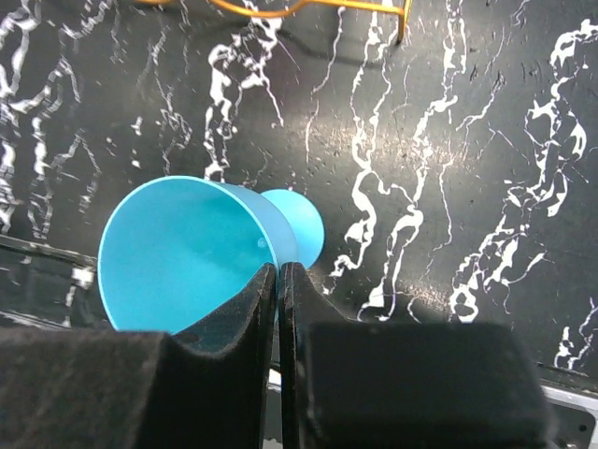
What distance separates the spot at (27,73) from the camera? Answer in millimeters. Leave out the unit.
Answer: 341
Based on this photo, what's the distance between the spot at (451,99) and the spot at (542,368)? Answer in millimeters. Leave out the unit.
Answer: 319
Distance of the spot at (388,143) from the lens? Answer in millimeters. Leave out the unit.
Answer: 316
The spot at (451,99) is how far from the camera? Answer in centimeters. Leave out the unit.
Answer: 31
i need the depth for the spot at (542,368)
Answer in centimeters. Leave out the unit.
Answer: 3
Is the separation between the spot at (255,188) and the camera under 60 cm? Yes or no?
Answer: yes
